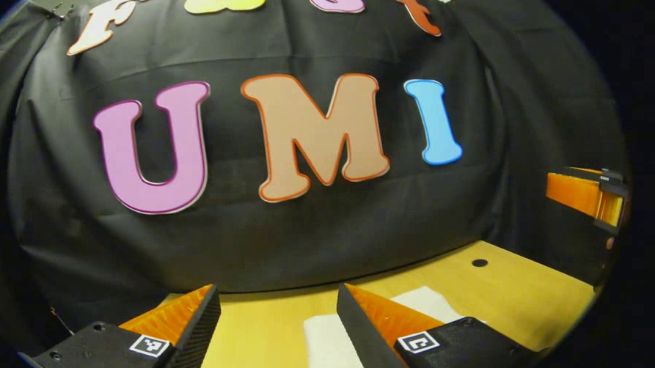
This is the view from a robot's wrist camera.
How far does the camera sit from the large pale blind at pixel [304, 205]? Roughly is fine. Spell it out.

large pale blind not found

Please compute the straight-line distance between the spot at [126, 37] and the spot at [295, 124]. Roughly is fine. Spell it out.

thirty-five centimetres

What distance is there between the spot at [270, 233] and the light wooden counter at pixel [273, 350]? Roughly is fine. Spell it out.

twenty-six centimetres

